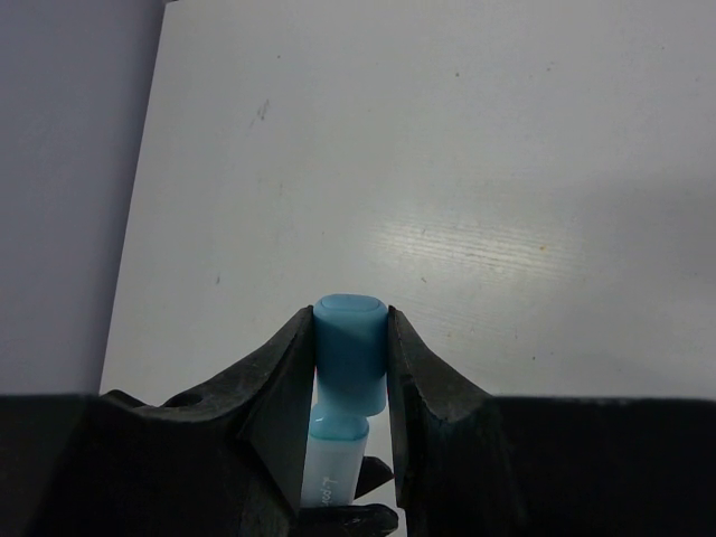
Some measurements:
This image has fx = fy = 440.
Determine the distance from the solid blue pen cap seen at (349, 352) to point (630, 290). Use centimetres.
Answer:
27.7
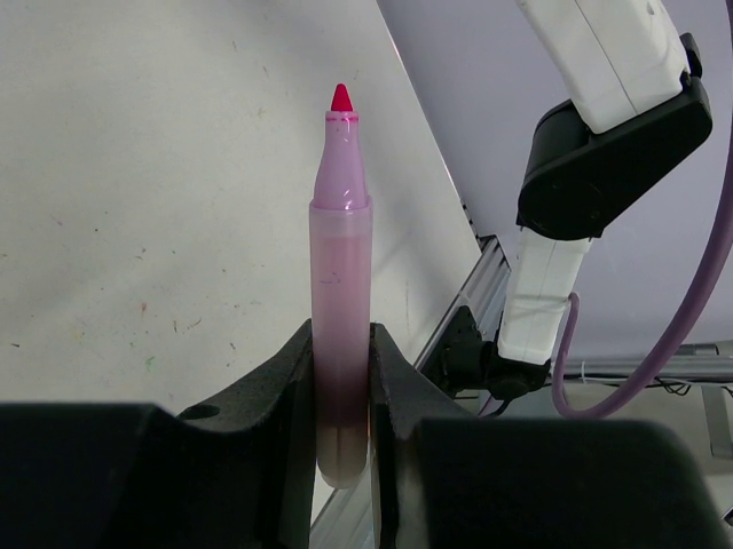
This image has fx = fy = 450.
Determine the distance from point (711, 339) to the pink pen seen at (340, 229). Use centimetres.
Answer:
84.4
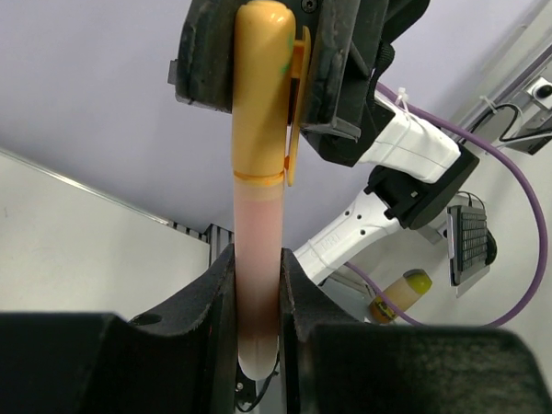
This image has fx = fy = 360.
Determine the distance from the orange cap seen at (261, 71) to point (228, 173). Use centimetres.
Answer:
66.7
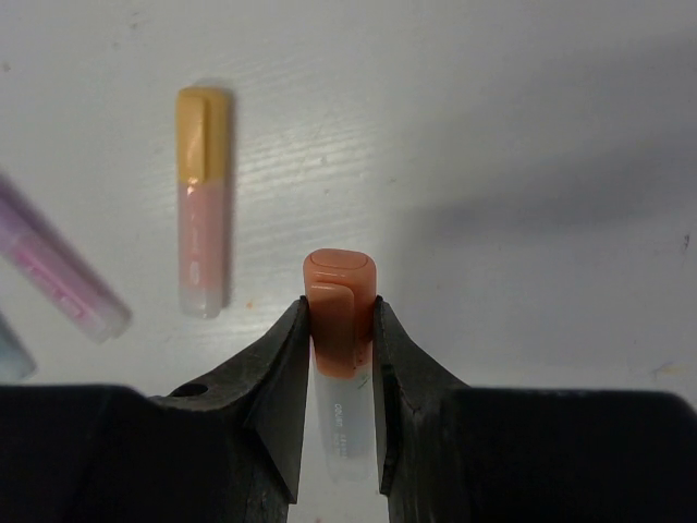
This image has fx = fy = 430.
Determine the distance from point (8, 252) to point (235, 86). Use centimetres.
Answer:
16.4
